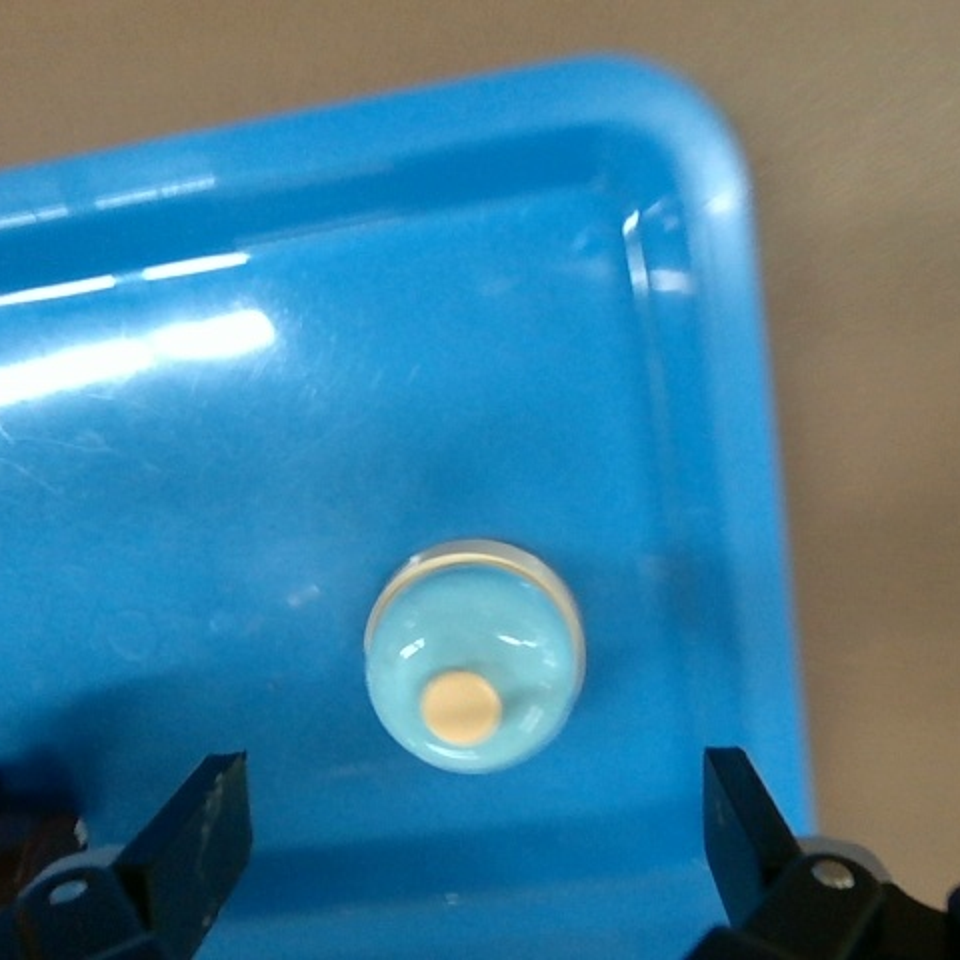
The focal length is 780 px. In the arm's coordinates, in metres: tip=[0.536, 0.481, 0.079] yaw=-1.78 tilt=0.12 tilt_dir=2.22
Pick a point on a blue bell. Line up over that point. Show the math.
Blue bell: at (477, 683)
Where the gripper would land: (497, 669)
Gap right in the image: about -0.004 m
Gap up in the image: about -0.003 m
Image right, in the arm's axes = (cos(yaw), sin(yaw)) = (cos(-1.78), sin(-1.78)) = (-0.208, -0.978)
Image up, in the arm's axes = (-sin(yaw), cos(yaw)) = (0.978, -0.208)
Move = gap right * image right + gap up * image up = -0.004 * (-0.208, -0.978) + (-0.003) * (0.978, -0.208) = (-0.002, 0.005) m
Target = tip + move = (0.536, 0.481) + (-0.002, 0.005) = (0.534, 0.486) m
Distance to move = sqrt((-0.002)^2 + 0.005^2) = 0.005 m
Lined up before the move (within 0.02 m)? 0.005 < 0.02, so yes
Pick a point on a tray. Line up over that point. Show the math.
Tray: at (125, 483)
Where the gripper would land: (497, 669)
Gap right in the image: about -0.117 m
Gap up in the image: about 0.045 m
Image right, in the arm's axes = (cos(yaw), sin(yaw)) = (cos(-1.78), sin(-1.78)) = (-0.208, -0.978)
Image up, in the arm's axes = (-sin(yaw), cos(yaw)) = (0.978, -0.208)
Move = gap right * image right + gap up * image up = -0.117 * (-0.208, -0.978) + 0.045 * (0.978, -0.208) = (0.068, 0.105) m
Target = tip + move = (0.536, 0.481) + (0.068, 0.105) = (0.604, 0.586) m
Distance to move = sqrt(0.068^2 + 0.105^2) = 0.125 m
Lined up before the move (within 0.02 m)? 0.125 >= 0.02, so no
